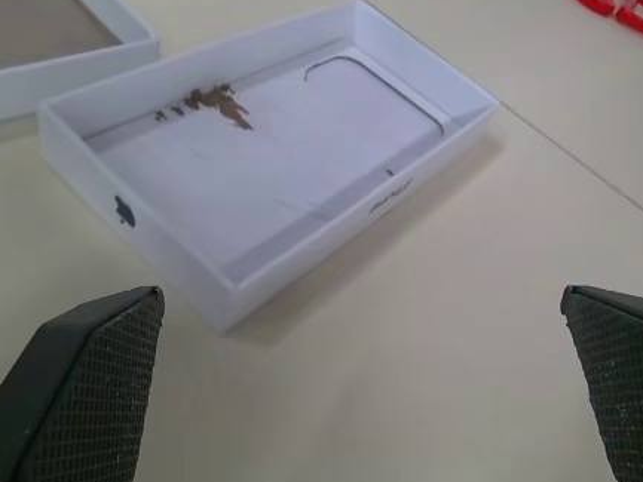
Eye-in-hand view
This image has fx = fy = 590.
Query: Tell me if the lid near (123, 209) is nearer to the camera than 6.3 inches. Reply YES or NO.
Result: NO
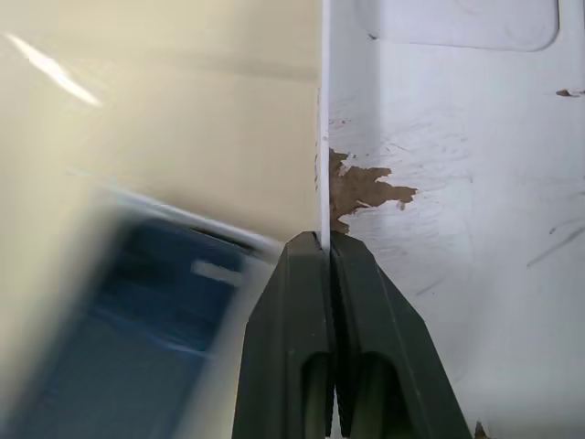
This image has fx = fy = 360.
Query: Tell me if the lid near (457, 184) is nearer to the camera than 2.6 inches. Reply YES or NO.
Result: NO
